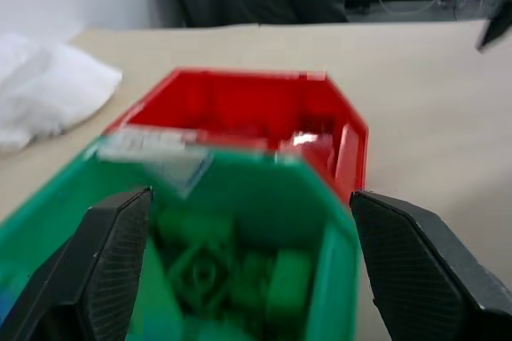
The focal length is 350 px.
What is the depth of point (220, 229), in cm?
22.1
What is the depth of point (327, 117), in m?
0.305
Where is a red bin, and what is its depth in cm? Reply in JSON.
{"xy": [297, 113], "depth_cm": 31.5}
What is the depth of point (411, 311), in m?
0.069
